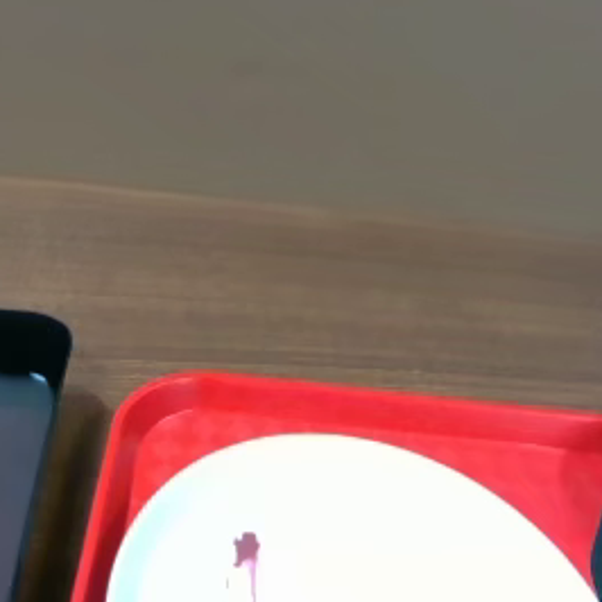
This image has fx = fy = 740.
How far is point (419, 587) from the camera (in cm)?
29.6
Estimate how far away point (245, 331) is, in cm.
45.2
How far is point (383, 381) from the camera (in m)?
0.424
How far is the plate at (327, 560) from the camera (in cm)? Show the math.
True size ≈ 17.7 cm
Edges: (118, 555), (562, 555)
Size in pixels = 562 − 118 = 444 px
Depth = focal length × true size / size in pixels = 740 × 17.7 / 444 = 29.5 cm
